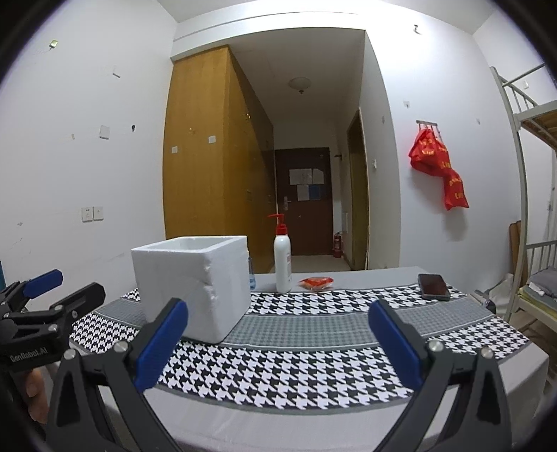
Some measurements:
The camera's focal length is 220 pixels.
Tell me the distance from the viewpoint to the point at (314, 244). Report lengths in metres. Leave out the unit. 4.08
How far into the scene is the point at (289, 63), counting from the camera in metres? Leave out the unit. 1.93
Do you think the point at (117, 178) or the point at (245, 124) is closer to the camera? point at (117, 178)
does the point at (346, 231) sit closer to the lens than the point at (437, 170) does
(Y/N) N.
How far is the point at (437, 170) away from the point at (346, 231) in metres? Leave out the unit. 2.37
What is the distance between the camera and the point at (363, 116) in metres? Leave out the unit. 1.98
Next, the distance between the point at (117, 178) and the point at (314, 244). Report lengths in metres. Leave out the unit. 3.51
